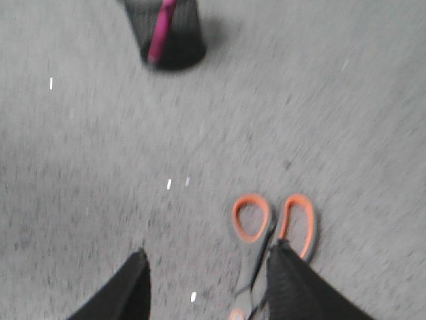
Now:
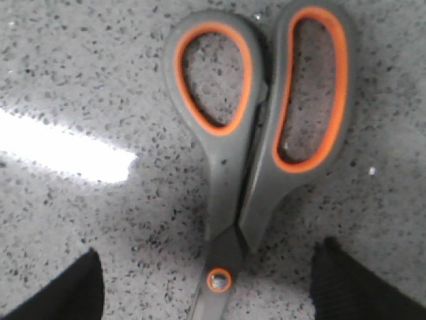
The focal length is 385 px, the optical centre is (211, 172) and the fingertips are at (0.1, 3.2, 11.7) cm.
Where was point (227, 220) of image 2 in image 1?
[245, 282]
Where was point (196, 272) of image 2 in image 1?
[225, 316]
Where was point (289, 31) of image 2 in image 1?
[286, 203]
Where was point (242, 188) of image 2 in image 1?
[257, 270]
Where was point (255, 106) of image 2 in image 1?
[267, 230]
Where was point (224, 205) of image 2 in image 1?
[245, 275]
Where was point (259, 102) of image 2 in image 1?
[270, 230]
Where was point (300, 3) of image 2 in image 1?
[292, 195]
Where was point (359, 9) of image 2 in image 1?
[321, 203]
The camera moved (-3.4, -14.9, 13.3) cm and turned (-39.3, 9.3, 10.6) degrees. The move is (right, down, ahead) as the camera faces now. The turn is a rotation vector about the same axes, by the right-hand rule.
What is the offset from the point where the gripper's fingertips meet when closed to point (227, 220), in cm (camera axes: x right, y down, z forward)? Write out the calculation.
Match in image 1: (245, 282)
Lens distortion: small
With the camera's turn undone = (245, 282) rotated by (39.3, -9.3, -10.6) degrees = (175, 4)
Shift in y = 4 - 220 = -216 px
Pixels from centre = 4 - 172 = -168 px
Depth = (focal length * move down - pixels from centre * move ahead) / shift = (385 * (-14.9) - (-168) * 13.3) / (-216) = (-5736.5 - (-2234.4)) / (-216) = -3502.1 / (-216) = 16.2 cm
Right of the camera = (x - centre x) * depth / focal length = (227 - 211) * 16.2 / 385 = 0.7 cm
Down from the camera = (y - centre y) * depth / focal length = (220 - 172) * 16.2 / 385 = 2.0 cm
From the fingertips = (right, down, depth) - fingertips = (0.7, 2.0, 16.2) - (0.1, 3.2, 11.7) = (0.6, -1.2, 4.5) cm
If I closed now, would that point be between the fingertips? no
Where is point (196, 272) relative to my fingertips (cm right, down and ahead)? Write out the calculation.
Match in image 1: (225, 316)
Lens distortion: small
With the camera's turn undone = (225, 316) rotated by (39.3, -9.3, -10.6) degrees = (161, 43)
Shift in y = 43 - 272 = -229 px
Pixels from centre = 43 - 172 = -129 px
Depth = (focal length * move down - pixels from centre * move ahead) / shift = (385 * (-14.9) - (-129) * 13.3) / (-229) = (-5736.5 - (-1715.7)) / (-229) = -4020.8 / (-229) = 17.6 cm
Right of the camera = (x - centre x) * depth / focal length = (196 - 211) * 17.6 / 385 = -0.7 cm
Down from the camera = (y - centre y) * depth / focal length = (272 - 172) * 17.6 / 385 = 4.6 cm
From the fingertips = (right, down, depth) - fingertips = (-0.7, 4.6, 17.6) - (0.1, 3.2, 11.7) = (-0.8, 1.4, 5.9) cm
If I closed now, would that point be between the fingertips? no
